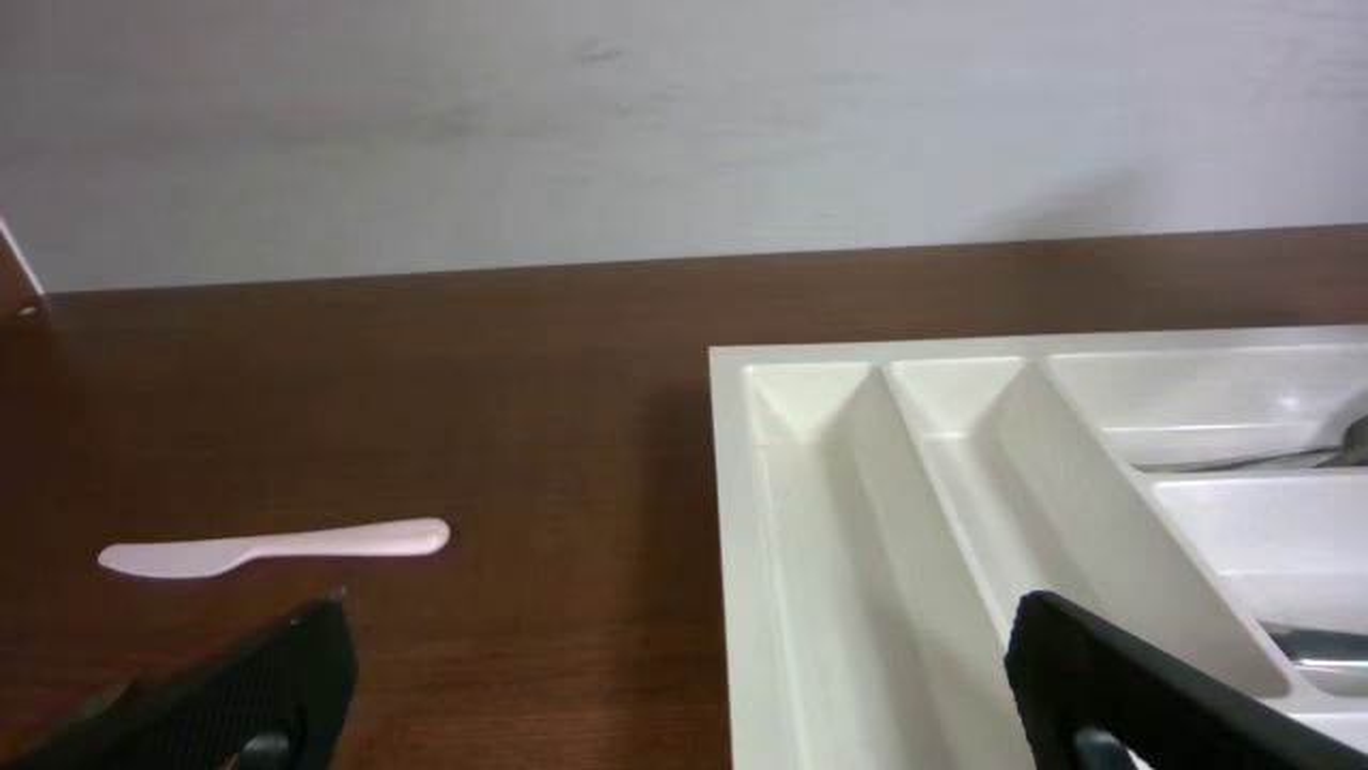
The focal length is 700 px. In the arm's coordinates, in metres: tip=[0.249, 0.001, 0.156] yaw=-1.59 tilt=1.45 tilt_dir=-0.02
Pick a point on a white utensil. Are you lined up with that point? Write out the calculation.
White utensil: at (415, 535)
Going straight down, the gripper lands: below the picture
Gap right in the picture ≈ -0.140 m
Gap up in the picture ≈ 0.183 m
Picture right, in the arm's axes = (cos(yaw), sin(yaw)) = (cos(-1.59), sin(-1.59)) = (-0.019, -1.000)
Picture up, in the arm's axes = (-sin(yaw), cos(yaw)) = (1.000, -0.019)
Move = gap right · picture right + gap up · picture up = -0.140 · (-0.019, -1.000) + 0.183 · (1.000, -0.019) = (0.186, 0.137) m
Goal = tip + move = (0.249, 0.001) + (0.186, 0.137) = (0.435, 0.138) m
Length of the move = √(0.186² + 0.137²) = 0.231 m
Lined up (within 0.02 m)? 0.231 ≥ 0.02, so no
